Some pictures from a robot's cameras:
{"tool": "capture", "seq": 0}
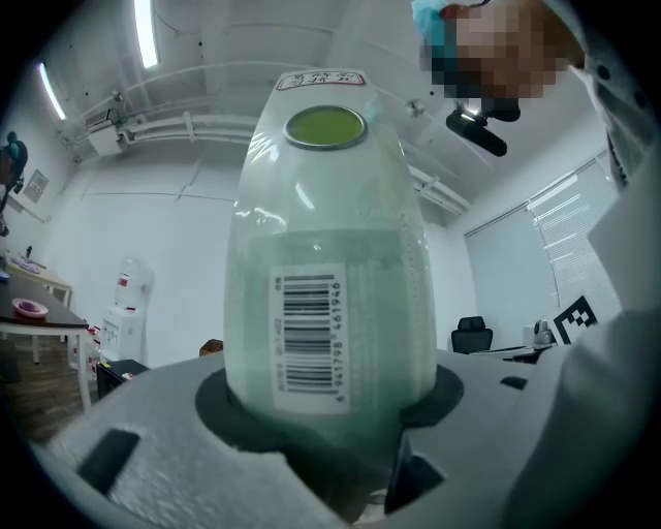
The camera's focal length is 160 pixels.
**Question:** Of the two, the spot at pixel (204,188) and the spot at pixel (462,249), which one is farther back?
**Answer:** spot at pixel (462,249)

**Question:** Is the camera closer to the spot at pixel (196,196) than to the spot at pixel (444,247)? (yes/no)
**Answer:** Yes

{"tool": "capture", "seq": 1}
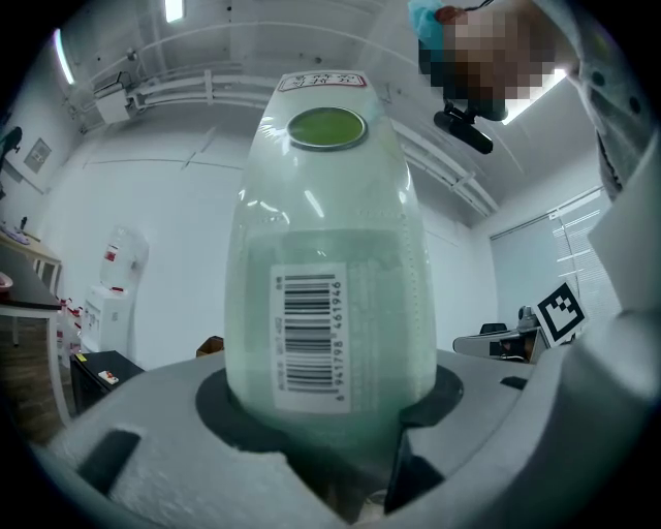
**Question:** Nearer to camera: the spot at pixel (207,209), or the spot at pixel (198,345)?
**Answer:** spot at pixel (198,345)

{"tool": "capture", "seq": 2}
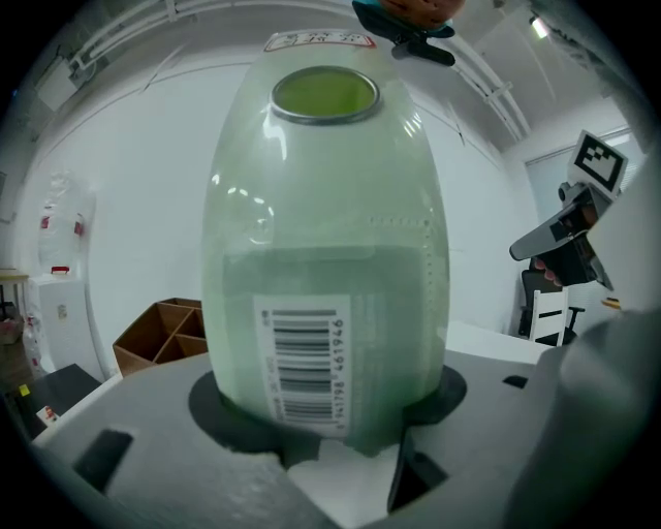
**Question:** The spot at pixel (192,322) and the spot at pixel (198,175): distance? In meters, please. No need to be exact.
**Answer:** 0.6

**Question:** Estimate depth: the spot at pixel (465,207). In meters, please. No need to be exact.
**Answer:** 0.8

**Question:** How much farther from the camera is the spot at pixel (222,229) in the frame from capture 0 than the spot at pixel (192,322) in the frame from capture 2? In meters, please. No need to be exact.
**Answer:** 1.1

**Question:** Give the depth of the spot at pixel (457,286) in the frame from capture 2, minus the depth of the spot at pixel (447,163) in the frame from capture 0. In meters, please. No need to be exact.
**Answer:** -1.5

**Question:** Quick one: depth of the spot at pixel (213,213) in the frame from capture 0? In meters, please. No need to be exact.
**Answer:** 1.3

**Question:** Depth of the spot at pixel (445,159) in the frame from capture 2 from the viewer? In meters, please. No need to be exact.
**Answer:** 0.8

